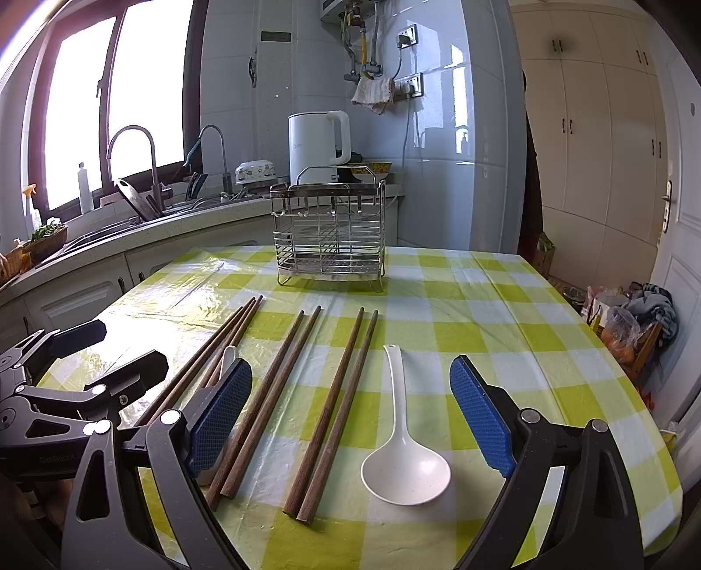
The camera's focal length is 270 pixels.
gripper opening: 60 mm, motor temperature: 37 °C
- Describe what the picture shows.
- Black gripper jaws with blue pads reach over a checked tablecloth holding wooden chopsticks, a white ladle and a metal wire rack, with a kitchen sink and counter behind.
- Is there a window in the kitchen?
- Yes, there is a window with a dark frame on the left.
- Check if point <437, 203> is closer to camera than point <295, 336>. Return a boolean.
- False
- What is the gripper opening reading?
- 60 mm
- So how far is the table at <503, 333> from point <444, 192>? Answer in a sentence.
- Point <444, 192> lies at a distance from the table at <503, 333> of about 20.4 in.
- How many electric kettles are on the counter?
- One
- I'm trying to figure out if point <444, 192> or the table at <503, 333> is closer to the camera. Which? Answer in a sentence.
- Comparing how far point <444, 192> and the table at <503, 333> are from the camera, the nearer is the table at <503, 333>.
